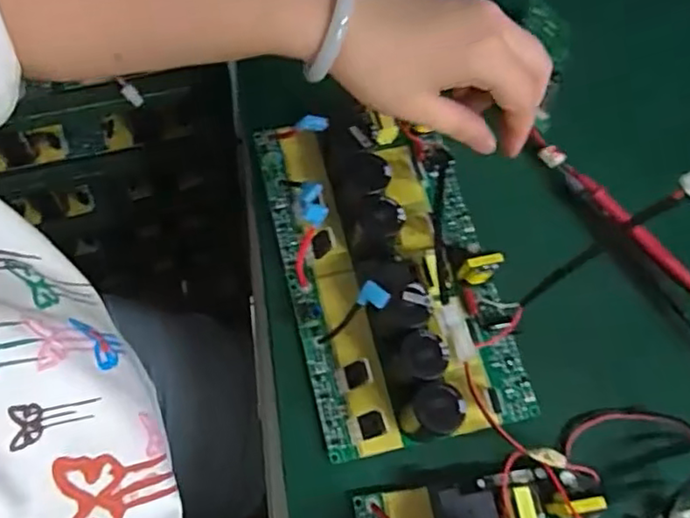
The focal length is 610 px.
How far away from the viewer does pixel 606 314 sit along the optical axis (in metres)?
0.45

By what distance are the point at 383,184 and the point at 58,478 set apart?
0.827ft

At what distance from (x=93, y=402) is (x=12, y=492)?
0.05m

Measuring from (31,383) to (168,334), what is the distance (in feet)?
1.19

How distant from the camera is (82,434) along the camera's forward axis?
0.26 meters

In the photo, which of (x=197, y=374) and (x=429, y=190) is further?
(x=197, y=374)

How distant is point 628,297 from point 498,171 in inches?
4.95

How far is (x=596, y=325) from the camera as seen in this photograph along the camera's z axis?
1.473ft

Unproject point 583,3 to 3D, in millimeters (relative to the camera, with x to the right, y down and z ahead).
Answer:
(212, -230, 573)

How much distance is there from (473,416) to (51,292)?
265 mm

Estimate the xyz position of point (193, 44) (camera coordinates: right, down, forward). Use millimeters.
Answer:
(-82, -116, 325)

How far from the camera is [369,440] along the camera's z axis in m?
0.39

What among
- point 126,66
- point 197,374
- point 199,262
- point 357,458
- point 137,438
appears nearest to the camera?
point 137,438

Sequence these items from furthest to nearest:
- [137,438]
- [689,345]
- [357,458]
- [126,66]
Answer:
[689,345], [357,458], [126,66], [137,438]

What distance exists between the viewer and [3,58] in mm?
302

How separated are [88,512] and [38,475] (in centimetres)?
2.9

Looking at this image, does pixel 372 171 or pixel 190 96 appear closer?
pixel 372 171

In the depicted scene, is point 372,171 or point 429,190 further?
point 429,190

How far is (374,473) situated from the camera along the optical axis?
1.272ft

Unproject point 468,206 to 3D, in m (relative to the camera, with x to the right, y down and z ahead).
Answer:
(0.088, -0.038, 0.457)

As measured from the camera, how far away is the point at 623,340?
1.461 ft

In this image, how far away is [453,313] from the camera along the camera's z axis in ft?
1.29

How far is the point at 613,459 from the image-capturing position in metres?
0.41
